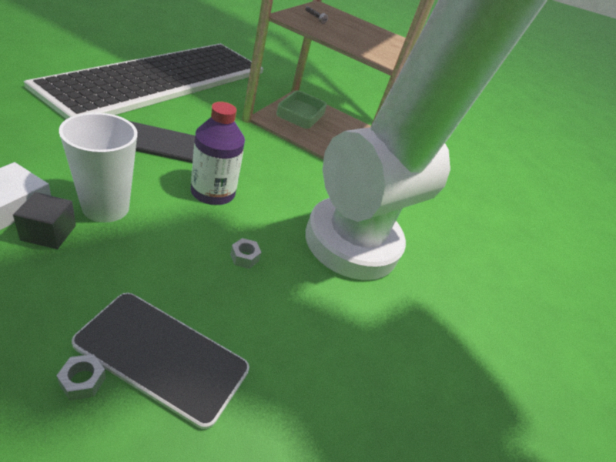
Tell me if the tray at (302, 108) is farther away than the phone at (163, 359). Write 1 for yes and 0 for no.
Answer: 1
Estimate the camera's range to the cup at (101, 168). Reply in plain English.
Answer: Roughly 458 millimetres from the viewpoint.
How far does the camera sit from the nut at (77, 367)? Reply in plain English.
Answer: Close to 380 millimetres.
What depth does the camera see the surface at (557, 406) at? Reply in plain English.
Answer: Somewhere near 493 millimetres.
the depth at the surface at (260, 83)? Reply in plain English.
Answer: That's 905 millimetres.
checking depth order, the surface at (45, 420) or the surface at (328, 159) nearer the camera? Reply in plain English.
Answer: That's the surface at (45, 420).
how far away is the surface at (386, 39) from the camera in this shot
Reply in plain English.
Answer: Looks like 724 millimetres.
